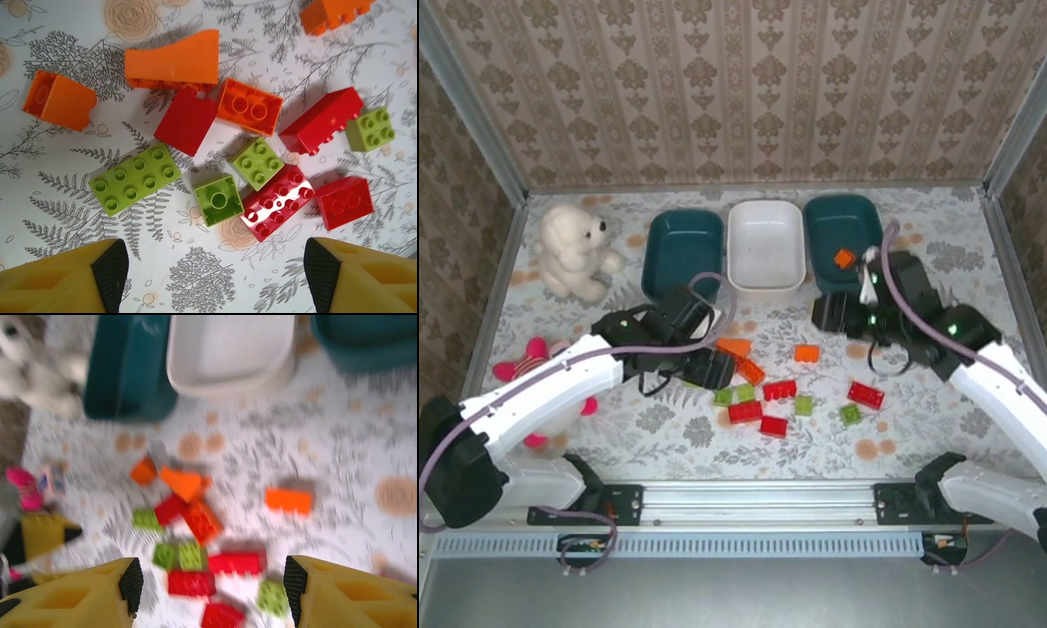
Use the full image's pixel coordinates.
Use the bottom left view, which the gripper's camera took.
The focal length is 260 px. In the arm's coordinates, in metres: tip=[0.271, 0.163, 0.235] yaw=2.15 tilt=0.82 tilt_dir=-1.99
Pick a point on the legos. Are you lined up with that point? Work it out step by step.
Legos: pixel (192, 557)
Going straight down, the gripper lands at: (312, 540)
Gap right in the picture ≈ -0.145 m
Gap up in the picture ≈ -0.021 m
Picture right, in the arm's axes = (cos(yaw), sin(yaw)) = (cos(2.15), sin(2.15)) = (-0.547, 0.837)
Picture up, in the arm's axes = (-sin(yaw), cos(yaw)) = (-0.837, -0.547)
Move = gap right × picture right + gap up × picture up = -0.145 × (-0.547, 0.837) + (-0.021) × (-0.837, -0.547) = (0.097, -0.110) m
Goal = tip + move = (0.271, 0.163) + (0.097, -0.110) = (0.368, 0.053) m
Length of the move = √(0.097² + (-0.110)²) = 0.147 m
Lined up (within 0.02 m)? 0.147 ≥ 0.02, so no
